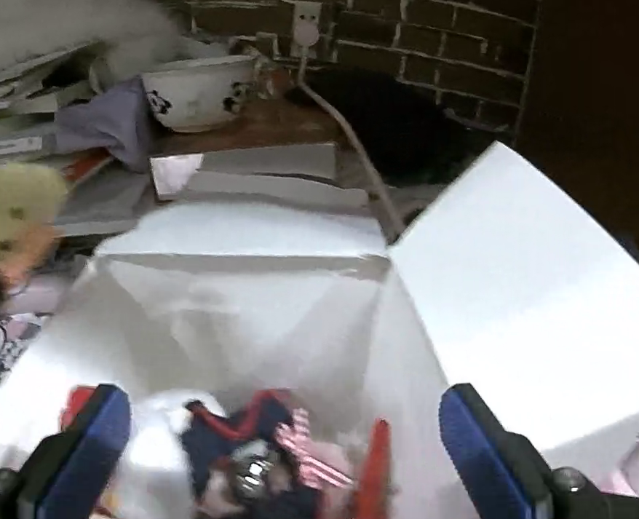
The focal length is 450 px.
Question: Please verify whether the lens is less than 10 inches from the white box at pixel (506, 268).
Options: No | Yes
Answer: Yes

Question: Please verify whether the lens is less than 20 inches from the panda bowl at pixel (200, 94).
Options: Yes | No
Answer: Yes

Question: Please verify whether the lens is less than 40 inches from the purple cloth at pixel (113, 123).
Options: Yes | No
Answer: Yes

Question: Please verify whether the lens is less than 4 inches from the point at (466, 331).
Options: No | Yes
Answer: No

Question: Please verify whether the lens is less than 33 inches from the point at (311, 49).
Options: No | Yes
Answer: Yes

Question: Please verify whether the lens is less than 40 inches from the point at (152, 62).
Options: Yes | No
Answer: Yes

